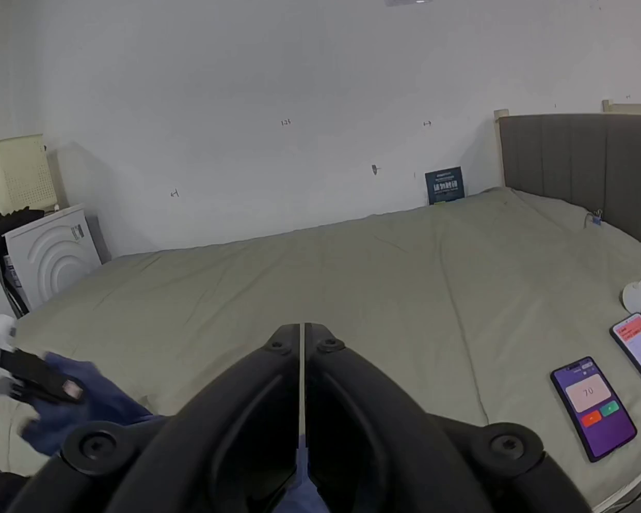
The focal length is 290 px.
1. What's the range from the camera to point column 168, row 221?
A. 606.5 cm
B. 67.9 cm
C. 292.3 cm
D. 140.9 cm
D. 140.9 cm
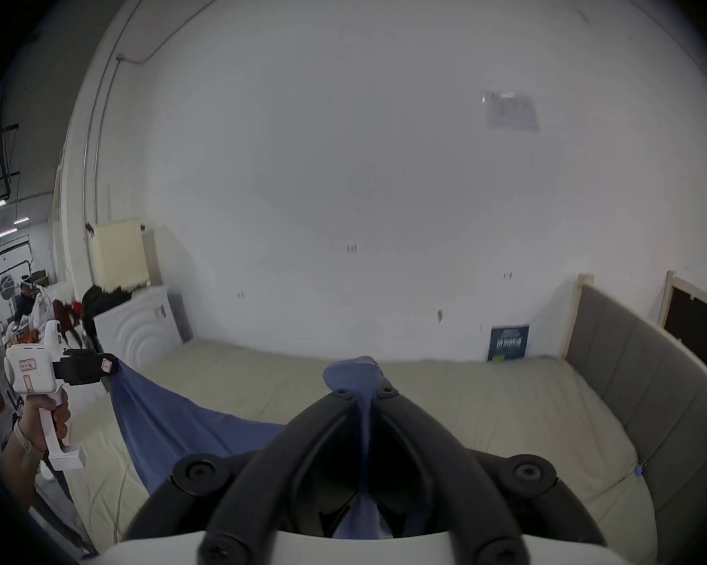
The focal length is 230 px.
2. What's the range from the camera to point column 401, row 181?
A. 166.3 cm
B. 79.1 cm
B. 79.1 cm
